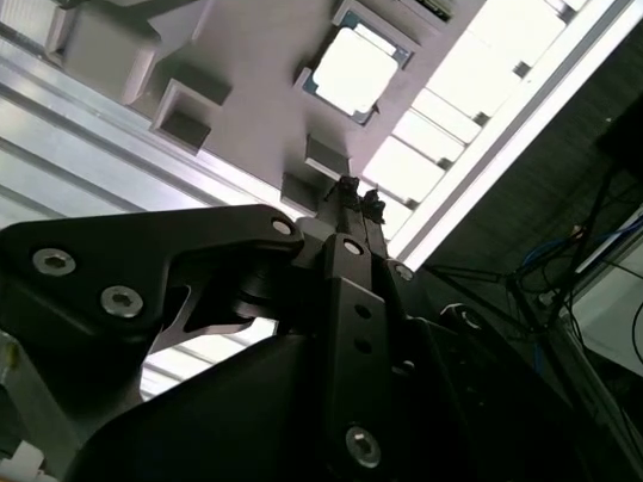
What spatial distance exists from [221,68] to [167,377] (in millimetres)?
309

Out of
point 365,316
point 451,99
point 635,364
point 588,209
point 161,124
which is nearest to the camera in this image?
point 365,316

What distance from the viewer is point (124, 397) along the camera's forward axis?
7.2 centimetres

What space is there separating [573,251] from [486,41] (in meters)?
1.12

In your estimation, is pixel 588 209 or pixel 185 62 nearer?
pixel 185 62

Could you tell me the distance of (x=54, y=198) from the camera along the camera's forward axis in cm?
36.7

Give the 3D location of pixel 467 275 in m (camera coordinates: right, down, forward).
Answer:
(0.427, 0.100, 1.396)

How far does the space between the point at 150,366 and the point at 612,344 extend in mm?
1402

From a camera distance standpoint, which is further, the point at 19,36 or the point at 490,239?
the point at 490,239

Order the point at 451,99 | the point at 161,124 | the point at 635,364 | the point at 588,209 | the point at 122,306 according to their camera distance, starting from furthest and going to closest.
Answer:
1. the point at 635,364
2. the point at 588,209
3. the point at 451,99
4. the point at 161,124
5. the point at 122,306

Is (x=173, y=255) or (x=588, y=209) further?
(x=588, y=209)

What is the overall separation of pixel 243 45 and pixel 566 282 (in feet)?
3.58

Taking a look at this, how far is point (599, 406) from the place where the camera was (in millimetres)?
1071

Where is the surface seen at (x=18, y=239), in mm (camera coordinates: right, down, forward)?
(-48, 0, 74)

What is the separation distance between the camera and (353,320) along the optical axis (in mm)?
91

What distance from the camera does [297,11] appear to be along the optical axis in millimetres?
291

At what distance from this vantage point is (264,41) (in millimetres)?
300

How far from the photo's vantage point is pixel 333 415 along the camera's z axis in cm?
6.6

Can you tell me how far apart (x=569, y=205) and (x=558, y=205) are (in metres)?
0.03

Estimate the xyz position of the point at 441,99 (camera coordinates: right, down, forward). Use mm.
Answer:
(83, -97, 327)

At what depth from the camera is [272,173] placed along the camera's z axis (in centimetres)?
35.0

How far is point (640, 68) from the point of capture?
1.13 metres
